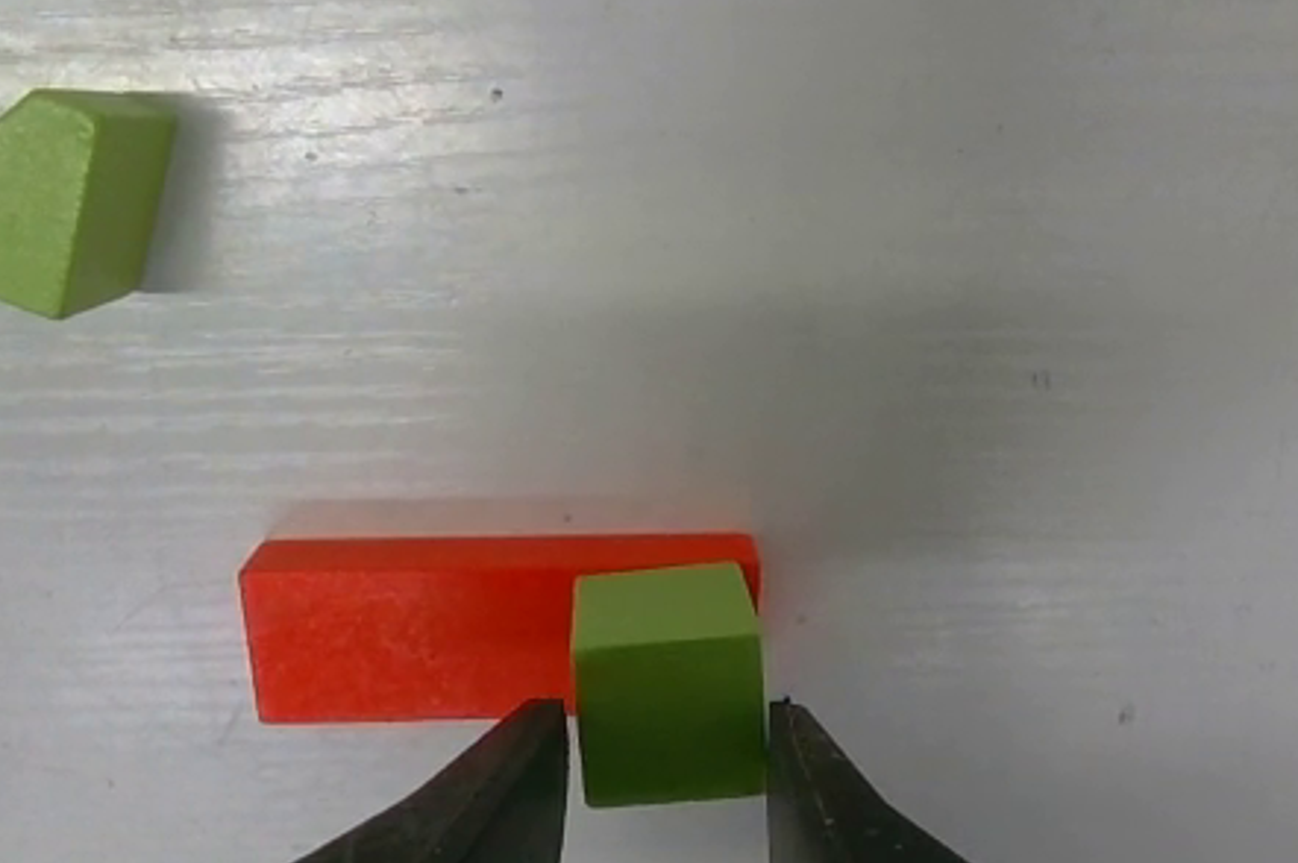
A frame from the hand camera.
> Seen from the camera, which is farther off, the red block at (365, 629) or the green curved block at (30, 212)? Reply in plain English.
Between the green curved block at (30, 212) and the red block at (365, 629), the one that lies farther from the camera is the red block.
